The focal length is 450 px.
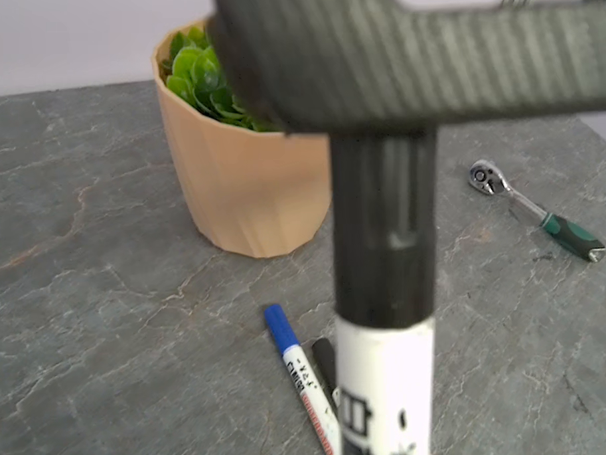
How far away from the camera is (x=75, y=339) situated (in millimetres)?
303

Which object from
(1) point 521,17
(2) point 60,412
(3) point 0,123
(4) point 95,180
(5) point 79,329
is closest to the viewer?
(1) point 521,17

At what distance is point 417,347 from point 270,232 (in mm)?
281

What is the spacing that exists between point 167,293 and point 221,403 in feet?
0.28

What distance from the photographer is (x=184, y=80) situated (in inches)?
11.44

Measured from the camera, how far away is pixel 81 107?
45.3 centimetres

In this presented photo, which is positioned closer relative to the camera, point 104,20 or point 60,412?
point 60,412

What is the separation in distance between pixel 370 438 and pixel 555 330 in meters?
0.36

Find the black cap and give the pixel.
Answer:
(383, 228)

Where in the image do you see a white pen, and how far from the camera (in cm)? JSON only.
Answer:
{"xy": [386, 414], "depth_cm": 5.3}

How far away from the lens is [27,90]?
1.522 feet

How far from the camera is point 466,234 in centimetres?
40.6

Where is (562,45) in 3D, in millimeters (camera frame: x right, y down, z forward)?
(24, -16, 39)

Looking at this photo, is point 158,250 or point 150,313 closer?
point 150,313

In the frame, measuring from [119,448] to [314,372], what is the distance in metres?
0.12

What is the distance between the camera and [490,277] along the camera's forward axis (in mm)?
375

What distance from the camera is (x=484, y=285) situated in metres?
0.37

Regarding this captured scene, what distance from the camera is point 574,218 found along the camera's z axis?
0.45 metres

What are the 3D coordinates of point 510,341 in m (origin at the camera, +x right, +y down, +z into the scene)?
(0.167, 0.085, 0.333)
